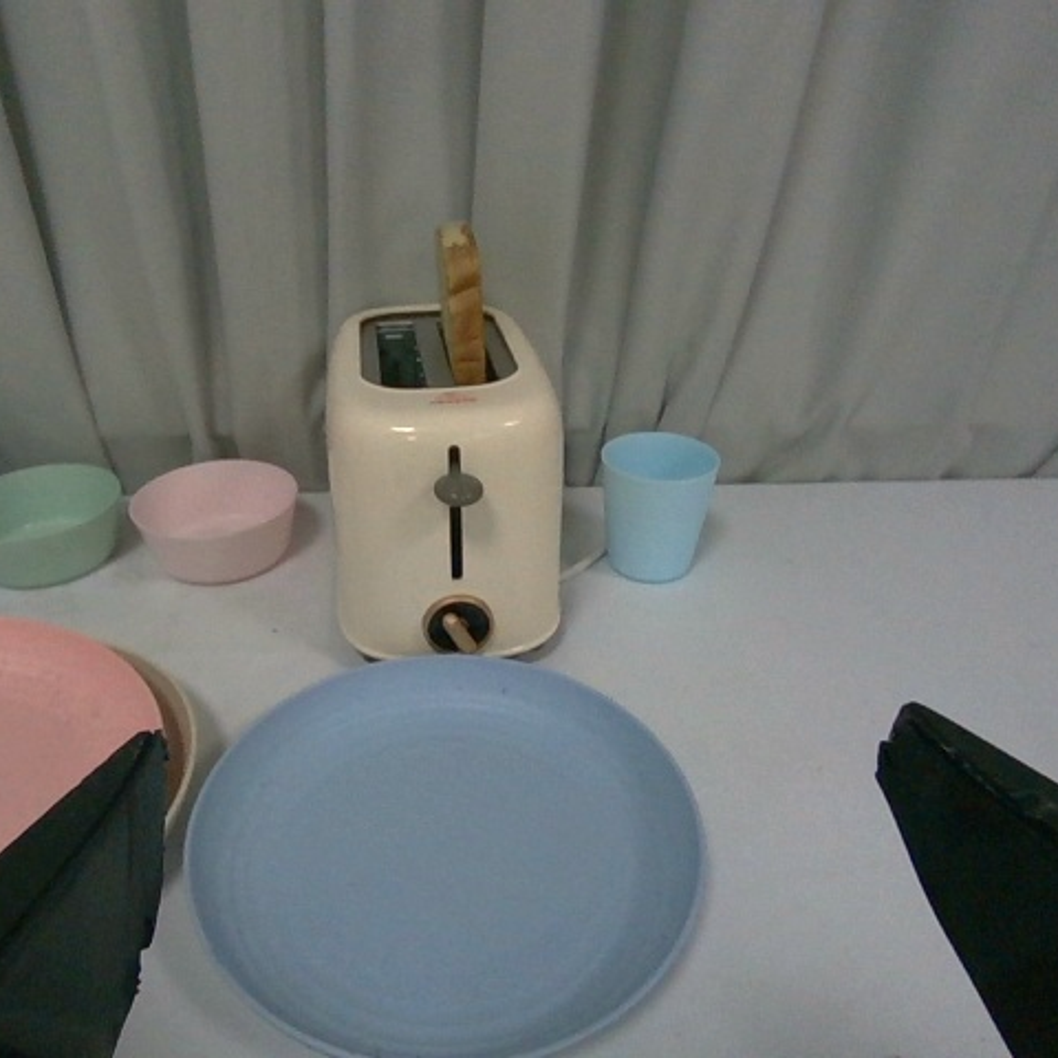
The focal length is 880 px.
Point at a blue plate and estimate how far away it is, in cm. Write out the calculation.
Position in the image: (439, 849)
Edge pixels: (186, 857), (702, 857)
Span in the image = 702 - 186 = 516 px
Physical span: about 22.2 cm
Distance from the camera = focal length * physical span / span in the image = 880 * 22.2 / 516 = 37.9 cm
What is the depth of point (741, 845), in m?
0.406
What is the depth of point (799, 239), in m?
0.593
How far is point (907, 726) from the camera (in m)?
0.095
